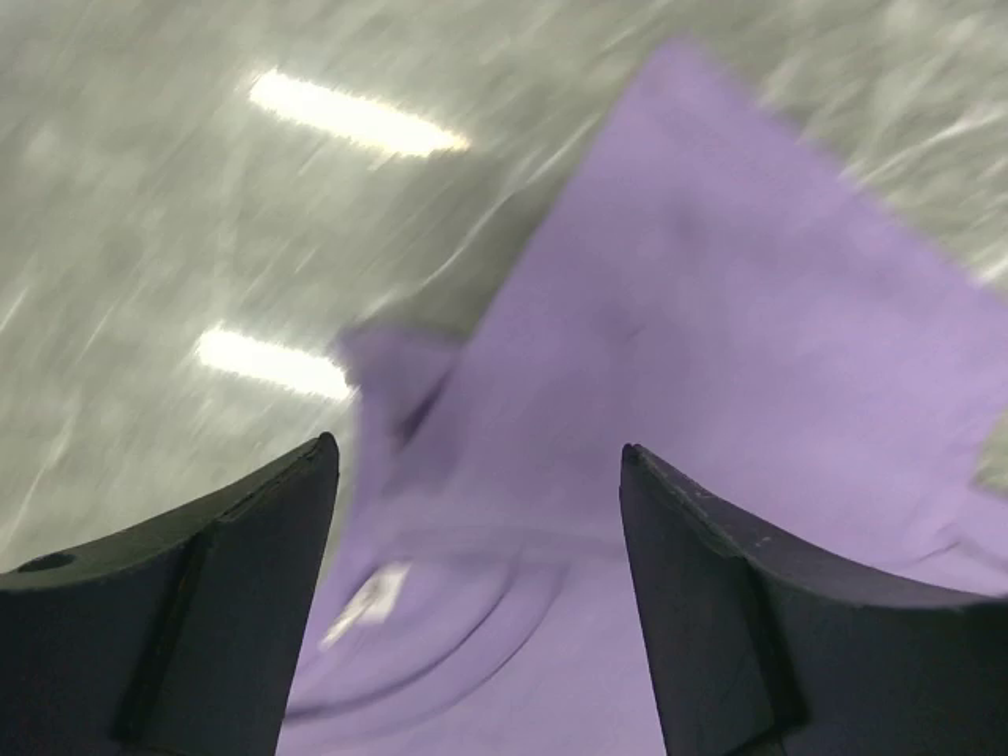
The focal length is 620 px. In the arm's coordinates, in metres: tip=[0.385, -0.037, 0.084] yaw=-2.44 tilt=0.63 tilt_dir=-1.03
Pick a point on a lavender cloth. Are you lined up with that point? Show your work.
Lavender cloth: pixel (712, 306)
Going straight down, the gripper lands at: (464, 380)
Gap right in the picture: about 0.089 m
Gap up in the picture: about 0.024 m
Picture right, in the arm's axes = (cos(yaw), sin(yaw)) = (cos(-2.44), sin(-2.44)) = (-0.764, -0.645)
Picture up, in the arm's axes = (-sin(yaw), cos(yaw)) = (0.645, -0.764)
Move = gap right * picture right + gap up * picture up = 0.089 * (-0.764, -0.645) + 0.024 * (0.645, -0.764) = (-0.053, -0.076) m
New position = tip + move = (0.385, -0.037) + (-0.053, -0.076) = (0.332, -0.113) m
Length of the move = sqrt((-0.053)^2 + (-0.076)^2) = 0.093 m
Lined up (within 0.02 m)? 0.093 >= 0.02, so no
